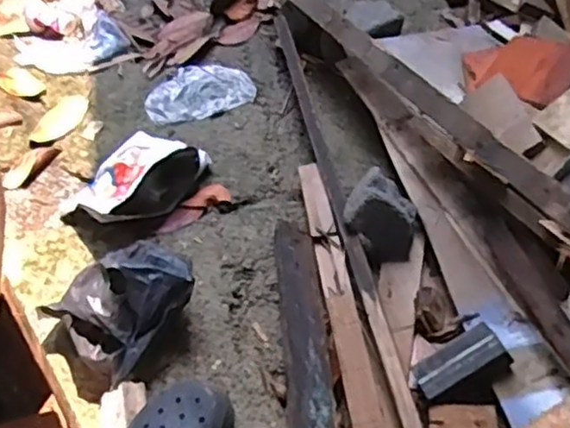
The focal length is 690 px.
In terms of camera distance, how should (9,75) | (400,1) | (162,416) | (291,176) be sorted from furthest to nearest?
(400,1), (9,75), (291,176), (162,416)

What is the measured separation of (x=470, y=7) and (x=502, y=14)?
0.231ft

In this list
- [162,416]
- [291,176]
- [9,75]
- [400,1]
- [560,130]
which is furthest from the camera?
[400,1]

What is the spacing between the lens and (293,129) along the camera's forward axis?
4.236ft

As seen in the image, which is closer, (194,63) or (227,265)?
(227,265)

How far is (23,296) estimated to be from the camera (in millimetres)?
1031

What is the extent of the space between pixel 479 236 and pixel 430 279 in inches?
3.81

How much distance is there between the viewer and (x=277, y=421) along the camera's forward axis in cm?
93.1

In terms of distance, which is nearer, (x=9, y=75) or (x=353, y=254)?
(x=353, y=254)

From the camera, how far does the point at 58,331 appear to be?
99.3 centimetres

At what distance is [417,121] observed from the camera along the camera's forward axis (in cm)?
111.4

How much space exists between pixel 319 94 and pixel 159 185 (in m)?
0.381

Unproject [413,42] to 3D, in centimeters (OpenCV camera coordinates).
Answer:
(25.3, -33.9, 137.5)

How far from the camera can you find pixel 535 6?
1.414 m

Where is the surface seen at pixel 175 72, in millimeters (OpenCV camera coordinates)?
(-223, -289, 1391)

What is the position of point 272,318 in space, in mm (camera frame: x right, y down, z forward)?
(-19, 160, 1053)

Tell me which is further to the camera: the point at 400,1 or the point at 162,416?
the point at 400,1

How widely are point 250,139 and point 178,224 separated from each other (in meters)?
0.246

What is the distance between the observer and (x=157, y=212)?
1.146 m

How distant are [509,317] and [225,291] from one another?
416 mm

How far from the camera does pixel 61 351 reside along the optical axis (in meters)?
0.996

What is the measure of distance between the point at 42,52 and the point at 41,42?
29 millimetres

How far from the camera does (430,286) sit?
3.430ft
